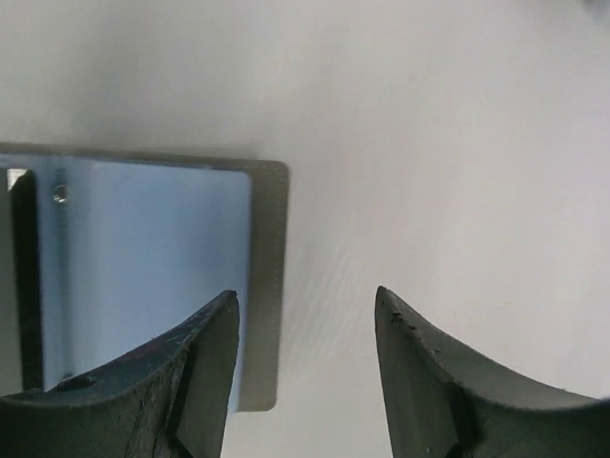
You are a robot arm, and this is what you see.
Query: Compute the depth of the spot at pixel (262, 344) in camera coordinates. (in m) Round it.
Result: Roughly 0.20 m.
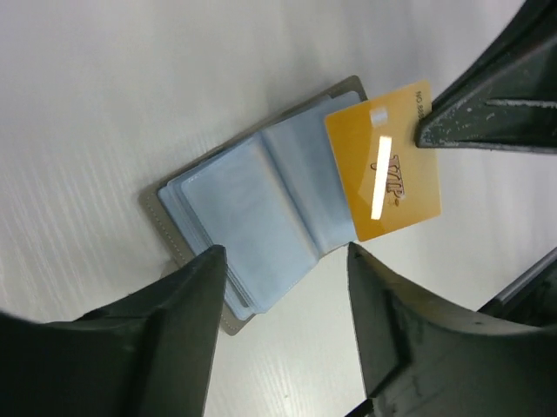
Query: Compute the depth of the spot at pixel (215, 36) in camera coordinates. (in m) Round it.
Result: Roughly 0.19 m.
